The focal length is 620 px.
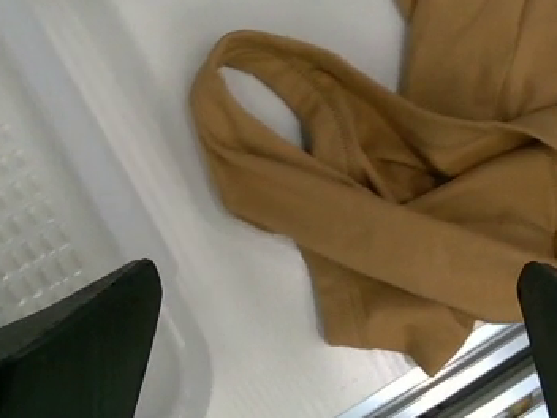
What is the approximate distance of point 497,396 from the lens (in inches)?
13.83

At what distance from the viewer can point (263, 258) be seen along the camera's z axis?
13.95 inches

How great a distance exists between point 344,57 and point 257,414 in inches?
8.31

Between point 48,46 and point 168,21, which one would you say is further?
point 168,21

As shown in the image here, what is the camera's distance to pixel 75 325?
111mm

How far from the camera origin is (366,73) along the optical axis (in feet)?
1.197

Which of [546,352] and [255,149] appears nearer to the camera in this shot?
[546,352]

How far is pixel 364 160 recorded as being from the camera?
1.092 feet

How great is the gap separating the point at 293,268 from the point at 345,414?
88 millimetres

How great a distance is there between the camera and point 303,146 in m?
0.360

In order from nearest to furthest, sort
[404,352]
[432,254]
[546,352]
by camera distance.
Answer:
[546,352] < [432,254] < [404,352]

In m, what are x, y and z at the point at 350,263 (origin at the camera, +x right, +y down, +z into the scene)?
(0.038, 0.029, 0.322)

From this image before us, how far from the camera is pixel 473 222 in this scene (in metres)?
0.330

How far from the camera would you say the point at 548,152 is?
0.321 meters

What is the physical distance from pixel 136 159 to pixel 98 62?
59 millimetres

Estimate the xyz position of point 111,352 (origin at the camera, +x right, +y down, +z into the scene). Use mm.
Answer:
(-33, 28, 126)

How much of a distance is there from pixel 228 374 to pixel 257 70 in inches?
6.80

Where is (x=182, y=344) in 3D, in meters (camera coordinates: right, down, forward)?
(-0.036, 0.053, 0.246)

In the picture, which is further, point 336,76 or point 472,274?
point 336,76

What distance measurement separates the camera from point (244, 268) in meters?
0.354

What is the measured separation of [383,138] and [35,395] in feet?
0.929

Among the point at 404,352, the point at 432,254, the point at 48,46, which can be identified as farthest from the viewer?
the point at 404,352
